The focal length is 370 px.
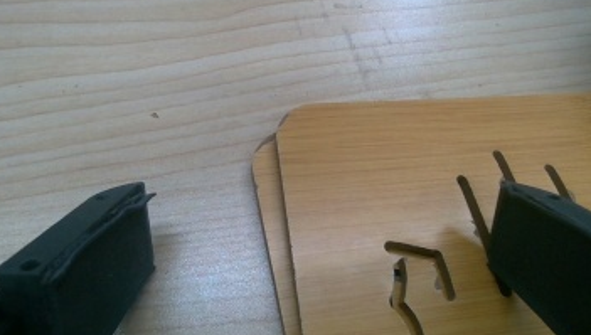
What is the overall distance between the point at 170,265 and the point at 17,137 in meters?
0.066

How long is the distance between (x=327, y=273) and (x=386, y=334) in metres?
0.019

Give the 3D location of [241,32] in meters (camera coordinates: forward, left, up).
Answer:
(0.143, 0.021, 0.053)

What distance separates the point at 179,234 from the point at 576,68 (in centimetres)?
16.7

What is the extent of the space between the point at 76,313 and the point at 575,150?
0.143 metres

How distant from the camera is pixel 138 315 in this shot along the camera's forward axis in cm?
9.1

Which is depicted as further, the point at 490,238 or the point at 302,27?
the point at 302,27

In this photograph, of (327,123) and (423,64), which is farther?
(423,64)

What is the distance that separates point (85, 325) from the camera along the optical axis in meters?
0.061

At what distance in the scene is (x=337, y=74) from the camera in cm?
13.7

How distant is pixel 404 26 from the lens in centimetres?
15.5

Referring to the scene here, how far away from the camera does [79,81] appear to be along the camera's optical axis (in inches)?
4.86

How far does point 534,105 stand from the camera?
128mm

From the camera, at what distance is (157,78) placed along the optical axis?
128 mm

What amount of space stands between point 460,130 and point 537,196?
0.156 feet

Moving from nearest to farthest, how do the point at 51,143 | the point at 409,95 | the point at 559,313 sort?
the point at 559,313
the point at 51,143
the point at 409,95

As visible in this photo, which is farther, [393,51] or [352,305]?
[393,51]

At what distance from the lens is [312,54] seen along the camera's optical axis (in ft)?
0.463

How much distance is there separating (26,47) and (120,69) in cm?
3.6

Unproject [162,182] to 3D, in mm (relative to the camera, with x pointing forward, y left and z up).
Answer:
(109, 40, -5)

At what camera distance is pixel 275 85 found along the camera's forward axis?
13.2cm

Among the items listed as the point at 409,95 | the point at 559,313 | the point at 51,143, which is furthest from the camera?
the point at 409,95

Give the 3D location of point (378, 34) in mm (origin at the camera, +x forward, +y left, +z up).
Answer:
(151, -33, 54)
